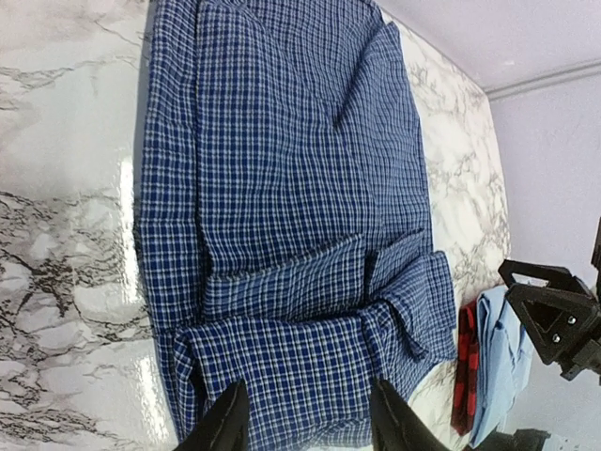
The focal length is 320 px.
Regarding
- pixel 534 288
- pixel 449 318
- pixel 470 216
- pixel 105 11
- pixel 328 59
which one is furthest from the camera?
pixel 470 216

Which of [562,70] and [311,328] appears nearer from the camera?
[311,328]

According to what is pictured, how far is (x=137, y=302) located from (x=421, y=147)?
0.321 metres

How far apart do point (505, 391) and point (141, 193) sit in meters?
0.534

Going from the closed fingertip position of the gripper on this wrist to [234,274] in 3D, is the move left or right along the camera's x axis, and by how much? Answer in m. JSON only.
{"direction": "left", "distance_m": 0.040}

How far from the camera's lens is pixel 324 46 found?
0.861ft

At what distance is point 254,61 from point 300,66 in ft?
0.218

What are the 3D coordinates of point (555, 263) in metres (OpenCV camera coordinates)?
(0.557, 0.071, 0.556)

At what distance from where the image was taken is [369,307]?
0.679 ft

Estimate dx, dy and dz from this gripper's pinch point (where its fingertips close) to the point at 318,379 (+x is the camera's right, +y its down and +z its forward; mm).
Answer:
(6, 29, 71)

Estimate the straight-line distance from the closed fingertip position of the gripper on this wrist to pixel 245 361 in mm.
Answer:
68

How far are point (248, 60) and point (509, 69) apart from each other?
25.35 inches

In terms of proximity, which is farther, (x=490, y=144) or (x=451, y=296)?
(x=490, y=144)

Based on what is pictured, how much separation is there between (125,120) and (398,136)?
0.253 meters

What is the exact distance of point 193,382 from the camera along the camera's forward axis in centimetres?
14.6

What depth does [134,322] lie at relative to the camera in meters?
0.158

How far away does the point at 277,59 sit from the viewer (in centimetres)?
20.6

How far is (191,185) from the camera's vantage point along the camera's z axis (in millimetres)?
174

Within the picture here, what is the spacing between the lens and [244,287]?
0.164 metres

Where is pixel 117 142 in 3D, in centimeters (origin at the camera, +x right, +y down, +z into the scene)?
(-11.0, -5.2, 15.8)

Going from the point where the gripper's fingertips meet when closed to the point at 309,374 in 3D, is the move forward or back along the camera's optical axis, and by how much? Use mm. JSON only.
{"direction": "forward", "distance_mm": 70}

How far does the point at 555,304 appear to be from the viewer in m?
0.198

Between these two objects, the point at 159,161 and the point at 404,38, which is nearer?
the point at 159,161

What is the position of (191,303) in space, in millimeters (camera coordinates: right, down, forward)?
(-65, 40, 169)

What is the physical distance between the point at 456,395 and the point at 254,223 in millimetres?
403

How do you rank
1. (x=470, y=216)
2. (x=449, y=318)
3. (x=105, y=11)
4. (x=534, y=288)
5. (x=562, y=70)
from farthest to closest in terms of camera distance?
(x=562, y=70), (x=470, y=216), (x=449, y=318), (x=534, y=288), (x=105, y=11)

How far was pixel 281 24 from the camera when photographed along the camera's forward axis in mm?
228
